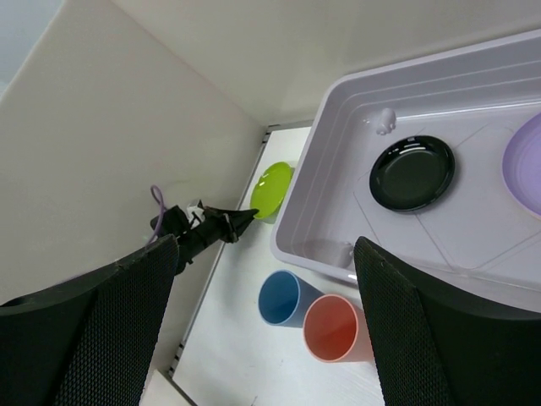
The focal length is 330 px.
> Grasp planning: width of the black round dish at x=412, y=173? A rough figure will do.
15 cm
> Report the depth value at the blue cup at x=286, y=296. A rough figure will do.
57 cm
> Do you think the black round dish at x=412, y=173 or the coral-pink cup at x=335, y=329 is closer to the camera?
the coral-pink cup
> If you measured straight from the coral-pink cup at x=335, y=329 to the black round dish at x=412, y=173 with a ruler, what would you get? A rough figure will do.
30 cm
